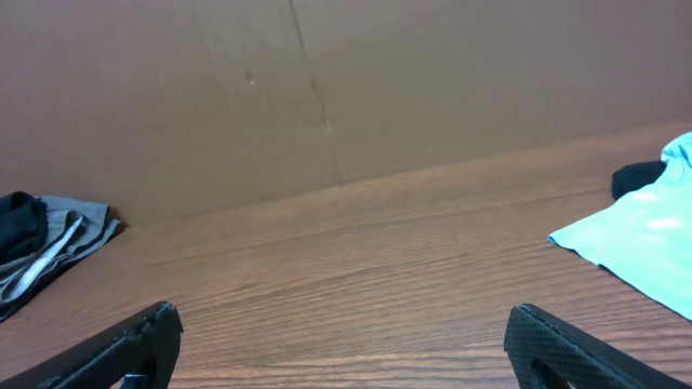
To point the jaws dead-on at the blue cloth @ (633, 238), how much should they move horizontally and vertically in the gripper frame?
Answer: 27.9 centimetres to the right / 10.8 centimetres down
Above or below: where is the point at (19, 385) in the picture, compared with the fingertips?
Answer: Below
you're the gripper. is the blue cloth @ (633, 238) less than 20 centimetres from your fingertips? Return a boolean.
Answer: False
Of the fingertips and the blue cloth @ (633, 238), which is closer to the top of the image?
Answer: The blue cloth @ (633, 238)
